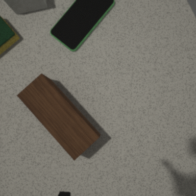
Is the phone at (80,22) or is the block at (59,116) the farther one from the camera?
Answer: The phone is the more distant one.
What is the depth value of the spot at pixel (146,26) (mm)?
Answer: Approximately 456 millimetres.
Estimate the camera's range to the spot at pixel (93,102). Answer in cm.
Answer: 44.7 centimetres or so.
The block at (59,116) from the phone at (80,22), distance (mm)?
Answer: Roughly 216 millimetres.
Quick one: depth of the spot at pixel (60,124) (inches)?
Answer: Roughly 15.2 inches from the viewpoint.
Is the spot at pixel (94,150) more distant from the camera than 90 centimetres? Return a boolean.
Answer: False
